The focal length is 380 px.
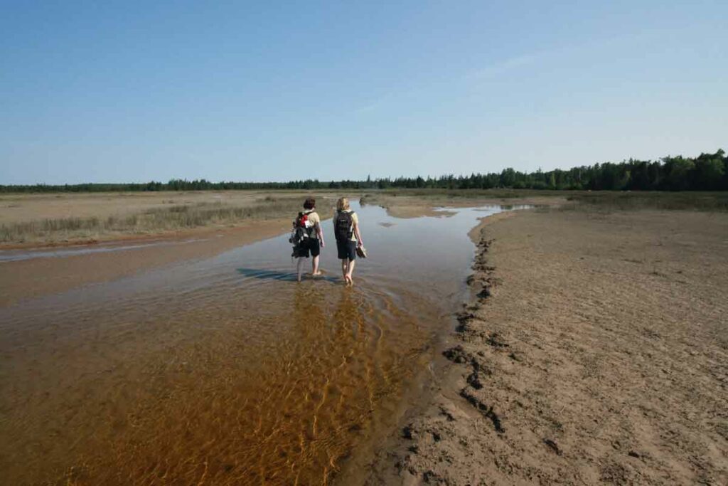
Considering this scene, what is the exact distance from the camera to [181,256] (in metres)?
15.6

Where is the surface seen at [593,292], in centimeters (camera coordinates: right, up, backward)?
(525, -112, -862)

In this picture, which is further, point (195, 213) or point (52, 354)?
point (195, 213)

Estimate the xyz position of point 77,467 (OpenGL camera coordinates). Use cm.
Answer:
(-278, -219, -367)

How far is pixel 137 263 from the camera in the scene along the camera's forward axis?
1420cm

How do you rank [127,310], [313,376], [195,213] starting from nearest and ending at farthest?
[313,376], [127,310], [195,213]

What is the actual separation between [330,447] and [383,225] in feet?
78.6

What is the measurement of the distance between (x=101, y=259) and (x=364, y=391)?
14.8 metres

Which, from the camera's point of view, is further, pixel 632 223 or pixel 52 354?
pixel 632 223

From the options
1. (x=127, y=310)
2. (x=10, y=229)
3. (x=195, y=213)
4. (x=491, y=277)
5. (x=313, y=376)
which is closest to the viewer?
(x=313, y=376)

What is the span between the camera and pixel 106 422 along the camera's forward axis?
174 inches

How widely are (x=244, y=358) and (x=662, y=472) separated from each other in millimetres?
5271

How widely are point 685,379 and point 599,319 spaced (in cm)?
226

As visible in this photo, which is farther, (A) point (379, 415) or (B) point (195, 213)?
(B) point (195, 213)

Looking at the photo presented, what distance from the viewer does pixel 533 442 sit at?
3.61m

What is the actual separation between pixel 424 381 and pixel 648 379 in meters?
2.71

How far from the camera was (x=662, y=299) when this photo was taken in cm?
787

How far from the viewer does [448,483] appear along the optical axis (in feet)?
10.4

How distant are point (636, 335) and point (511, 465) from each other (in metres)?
4.10

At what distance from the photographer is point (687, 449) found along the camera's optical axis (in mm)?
3381

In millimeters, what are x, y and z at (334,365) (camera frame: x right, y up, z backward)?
(-450, -1864, -5746)

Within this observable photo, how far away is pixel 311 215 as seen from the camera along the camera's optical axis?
10344 mm

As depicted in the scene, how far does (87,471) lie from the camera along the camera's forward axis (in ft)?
11.9
